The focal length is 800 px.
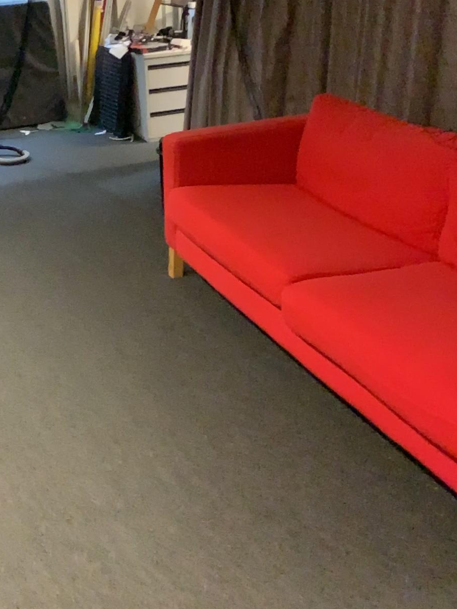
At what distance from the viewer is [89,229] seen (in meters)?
4.00

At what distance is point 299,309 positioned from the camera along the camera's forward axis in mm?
2462

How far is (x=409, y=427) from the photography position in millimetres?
2157

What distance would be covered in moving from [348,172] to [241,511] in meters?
1.48

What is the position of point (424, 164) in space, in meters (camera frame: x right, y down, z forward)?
(0.69, -0.49, 2.83)

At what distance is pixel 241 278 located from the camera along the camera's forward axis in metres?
2.86

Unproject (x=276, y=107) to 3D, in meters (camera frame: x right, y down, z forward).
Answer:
(0.26, -1.05, 4.25)

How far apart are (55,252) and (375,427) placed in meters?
1.94

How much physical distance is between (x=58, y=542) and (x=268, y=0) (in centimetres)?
298

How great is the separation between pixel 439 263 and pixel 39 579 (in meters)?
1.60

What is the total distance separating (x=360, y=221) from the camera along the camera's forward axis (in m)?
3.08

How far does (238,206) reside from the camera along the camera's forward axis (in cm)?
311

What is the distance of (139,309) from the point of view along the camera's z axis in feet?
10.6

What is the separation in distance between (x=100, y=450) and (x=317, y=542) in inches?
27.7

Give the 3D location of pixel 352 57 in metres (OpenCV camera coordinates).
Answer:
(0.59, -1.16, 3.73)

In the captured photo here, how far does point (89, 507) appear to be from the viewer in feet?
7.25

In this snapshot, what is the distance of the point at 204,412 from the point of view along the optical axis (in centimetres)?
261
